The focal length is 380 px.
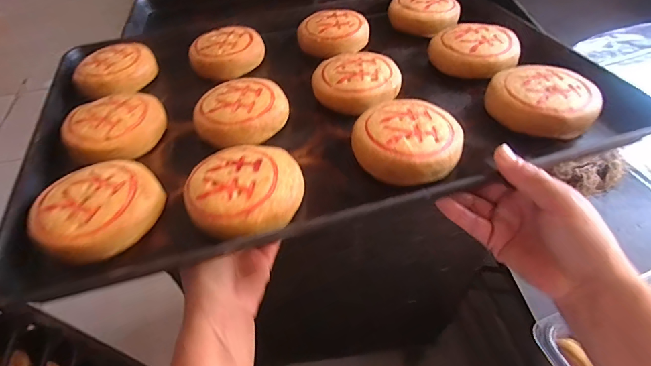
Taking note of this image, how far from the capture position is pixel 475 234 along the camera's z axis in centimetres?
34.3

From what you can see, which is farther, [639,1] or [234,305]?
[639,1]

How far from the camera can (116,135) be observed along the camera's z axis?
371mm

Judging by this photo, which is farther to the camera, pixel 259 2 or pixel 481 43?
pixel 259 2

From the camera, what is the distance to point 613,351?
0.279m

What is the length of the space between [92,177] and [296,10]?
0.497 metres

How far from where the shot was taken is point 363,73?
42.3 centimetres

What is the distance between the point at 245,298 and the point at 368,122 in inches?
7.70

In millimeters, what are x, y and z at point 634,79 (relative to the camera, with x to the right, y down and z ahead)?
(892, -303, 1148)

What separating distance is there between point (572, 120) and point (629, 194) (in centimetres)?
64.6

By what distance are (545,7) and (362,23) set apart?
132.2 centimetres

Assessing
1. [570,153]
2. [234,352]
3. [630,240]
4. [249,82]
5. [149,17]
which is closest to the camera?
[234,352]

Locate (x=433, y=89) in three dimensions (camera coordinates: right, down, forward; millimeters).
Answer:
(128, -113, 460)

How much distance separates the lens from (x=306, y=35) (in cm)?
50.2

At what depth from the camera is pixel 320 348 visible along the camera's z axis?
124.8 centimetres

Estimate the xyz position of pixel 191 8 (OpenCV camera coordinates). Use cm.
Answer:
(-24.8, -32.1, 67.0)

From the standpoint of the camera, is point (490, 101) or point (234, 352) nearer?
point (234, 352)

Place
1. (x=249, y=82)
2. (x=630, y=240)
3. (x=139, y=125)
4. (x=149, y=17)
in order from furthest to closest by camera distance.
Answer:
1. (x=630, y=240)
2. (x=149, y=17)
3. (x=249, y=82)
4. (x=139, y=125)

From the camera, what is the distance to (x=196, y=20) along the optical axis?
67.9cm

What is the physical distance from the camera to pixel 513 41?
1.530 feet

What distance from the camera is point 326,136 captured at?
15.75 inches

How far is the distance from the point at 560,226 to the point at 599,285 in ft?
0.145

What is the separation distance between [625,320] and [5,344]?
876 mm
